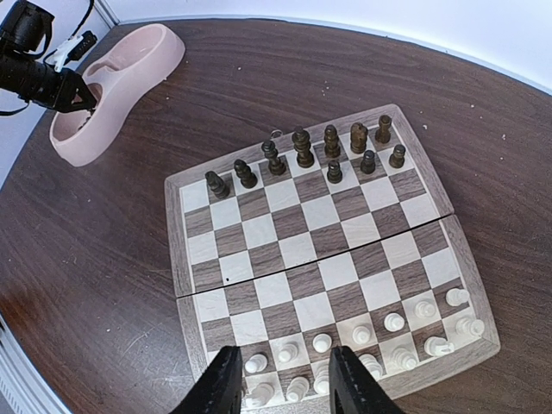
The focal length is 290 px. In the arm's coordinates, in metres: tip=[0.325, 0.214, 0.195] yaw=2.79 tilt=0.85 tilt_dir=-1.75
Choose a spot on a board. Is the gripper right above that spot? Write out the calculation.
Board: pixel (173, 224)
Spot straight below the gripper: (319, 340)
Error right in the picture: about -0.151 m
Error up in the picture: about 0.118 m
Picture right, in the arm's axes = (cos(yaw), sin(yaw)) = (cos(2.79), sin(2.79)) = (-0.939, 0.344)
Picture up, in the arm's axes = (-sin(yaw), cos(yaw)) = (-0.344, -0.939)
Move = error right * picture right + error up * picture up = -0.151 * (-0.939, 0.344) + 0.118 * (-0.344, -0.939) = (0.101, -0.163) m
Goal = tip + move = (0.325, 0.214) + (0.101, -0.163) = (0.426, 0.051) m
Length of the move = sqrt(0.101^2 + (-0.163)^2) = 0.192 m
Lined up (within 0.02 m)? 0.192 >= 0.02, so no
